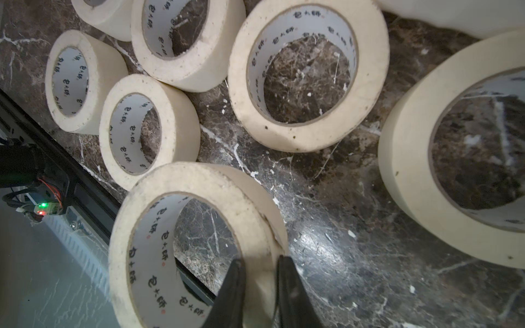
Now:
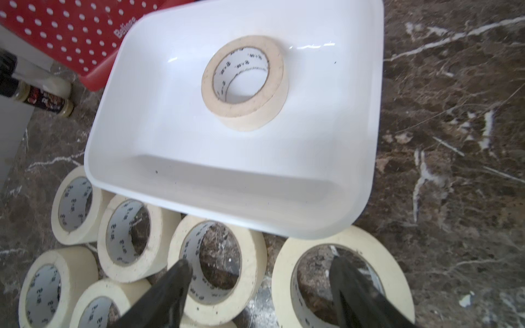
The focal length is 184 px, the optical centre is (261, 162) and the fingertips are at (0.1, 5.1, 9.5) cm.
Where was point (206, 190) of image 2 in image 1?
out of view
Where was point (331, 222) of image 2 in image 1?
out of view
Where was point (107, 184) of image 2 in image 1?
out of view
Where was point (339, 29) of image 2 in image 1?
out of view
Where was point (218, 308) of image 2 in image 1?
[298, 132]
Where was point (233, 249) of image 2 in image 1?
[318, 81]
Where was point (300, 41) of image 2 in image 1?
out of view
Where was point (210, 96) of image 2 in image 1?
out of view
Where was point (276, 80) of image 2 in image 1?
out of view
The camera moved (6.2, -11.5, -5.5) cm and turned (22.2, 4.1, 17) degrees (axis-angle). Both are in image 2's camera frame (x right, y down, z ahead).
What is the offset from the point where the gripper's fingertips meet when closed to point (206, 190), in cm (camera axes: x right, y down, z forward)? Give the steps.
Match in image 1: out of view, so can't triangulate
Depth by eye: about 25.7 cm
Right of the camera: about -7.8 cm
Down from the camera: about 3.7 cm
Offset = (right, down, depth) - fingertips = (-7.8, 3.7, 25.7) - (0.1, 5.1, 9.5) = (-7.9, -1.4, 16.2) cm
Between the fingers? no
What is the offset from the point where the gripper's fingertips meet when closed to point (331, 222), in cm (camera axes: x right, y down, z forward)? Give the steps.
Match in image 1: out of view, so can't triangulate
Depth by eye: about 14.4 cm
Right of the camera: about 5.5 cm
Down from the camera: about 4.4 cm
Offset = (right, down, depth) - fingertips = (5.5, 4.4, 14.4) - (0.1, 5.1, 9.5) = (5.4, -0.7, 4.9) cm
Between the fingers? no
